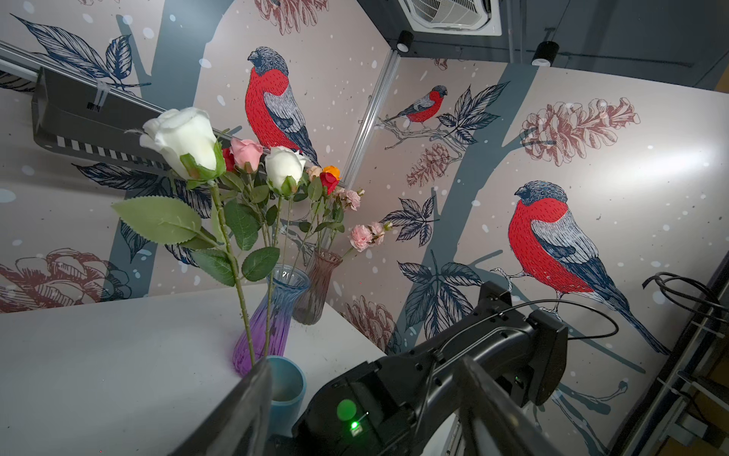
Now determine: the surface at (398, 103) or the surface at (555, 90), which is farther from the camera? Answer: the surface at (398, 103)
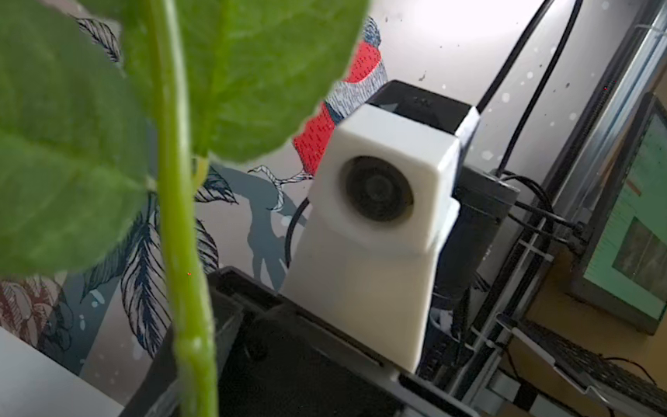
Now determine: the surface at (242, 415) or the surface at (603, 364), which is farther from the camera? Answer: the surface at (603, 364)
